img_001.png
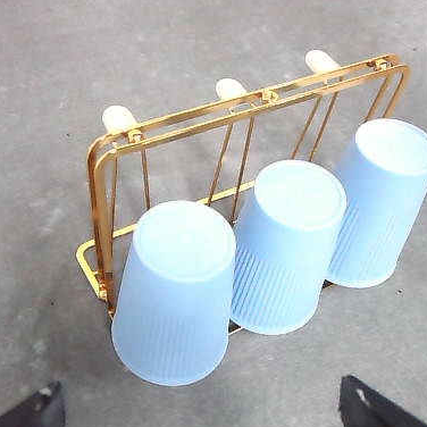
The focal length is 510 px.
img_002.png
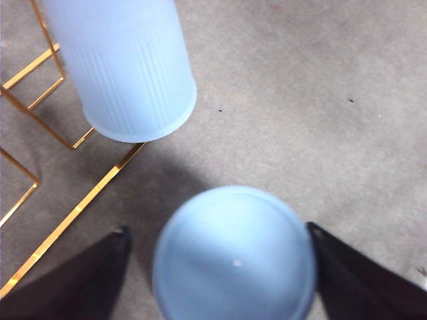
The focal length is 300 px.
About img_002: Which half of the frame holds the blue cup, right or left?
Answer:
left
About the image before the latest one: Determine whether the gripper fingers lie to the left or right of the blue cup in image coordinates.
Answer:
left
